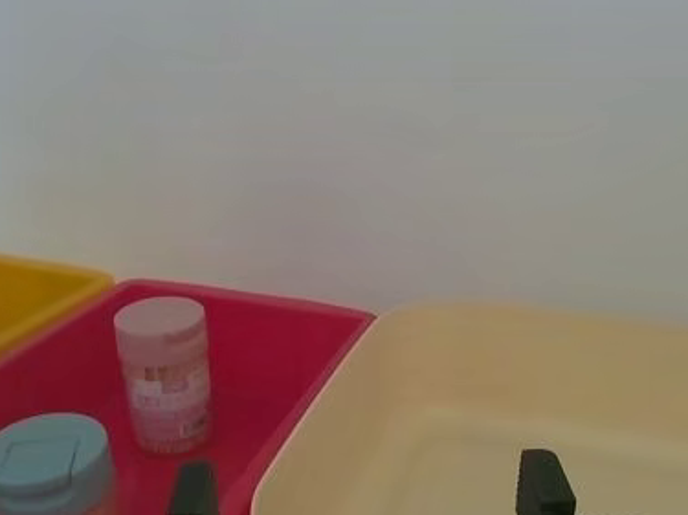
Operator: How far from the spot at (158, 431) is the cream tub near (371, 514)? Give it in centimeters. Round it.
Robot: Approximately 13 cm
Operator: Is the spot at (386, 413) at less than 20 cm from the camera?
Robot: Nope
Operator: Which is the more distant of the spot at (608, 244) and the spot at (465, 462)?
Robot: The spot at (608, 244)
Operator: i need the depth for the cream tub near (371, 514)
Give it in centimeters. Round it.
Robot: Approximately 37 cm
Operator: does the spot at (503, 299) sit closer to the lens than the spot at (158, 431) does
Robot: Nope
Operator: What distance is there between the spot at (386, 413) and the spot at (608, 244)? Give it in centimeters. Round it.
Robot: Approximately 19 cm
